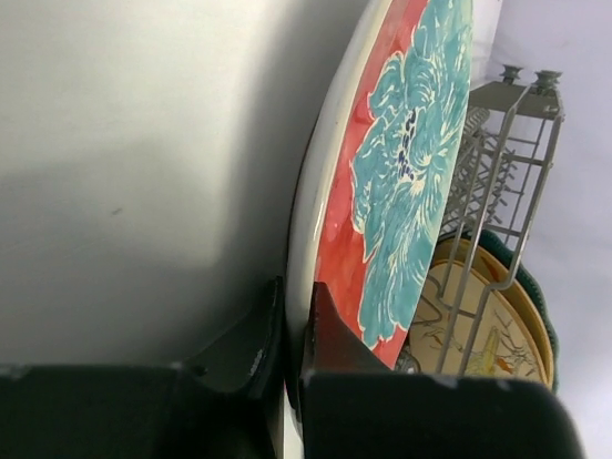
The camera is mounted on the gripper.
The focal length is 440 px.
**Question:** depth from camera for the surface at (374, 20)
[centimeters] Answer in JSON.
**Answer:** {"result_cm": 11.8}

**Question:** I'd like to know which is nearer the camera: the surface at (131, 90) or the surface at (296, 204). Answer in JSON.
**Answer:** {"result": "surface at (131, 90)"}

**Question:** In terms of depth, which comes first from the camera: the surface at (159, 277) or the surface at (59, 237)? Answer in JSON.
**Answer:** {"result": "surface at (59, 237)"}

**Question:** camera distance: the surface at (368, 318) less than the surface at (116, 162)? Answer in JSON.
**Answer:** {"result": false}

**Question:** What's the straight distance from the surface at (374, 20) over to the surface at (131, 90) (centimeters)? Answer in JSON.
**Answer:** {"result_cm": 7.2}

